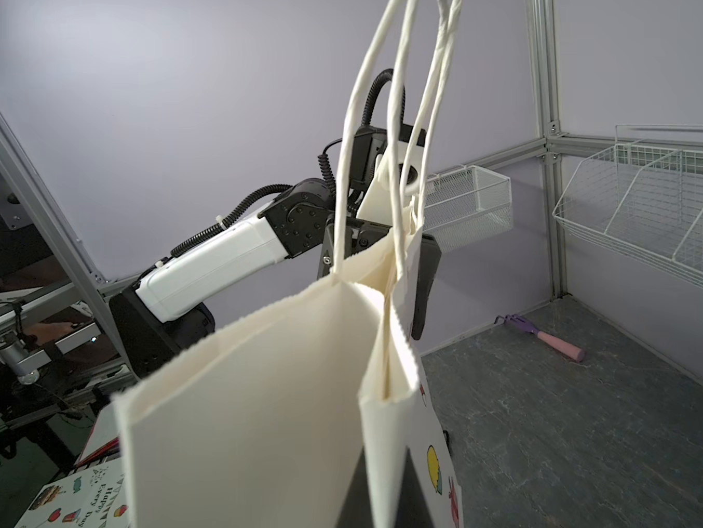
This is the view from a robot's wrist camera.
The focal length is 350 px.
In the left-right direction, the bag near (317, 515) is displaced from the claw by 1.3 centimetres left.
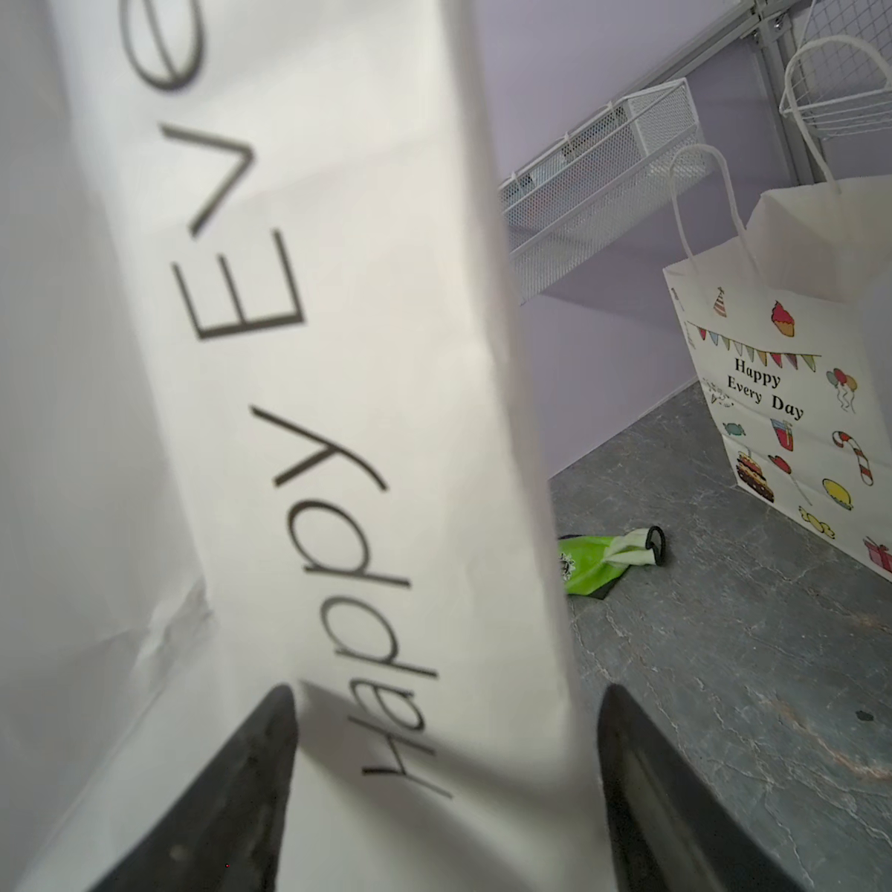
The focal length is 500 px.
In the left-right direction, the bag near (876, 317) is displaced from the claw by 26.4 centimetres right.
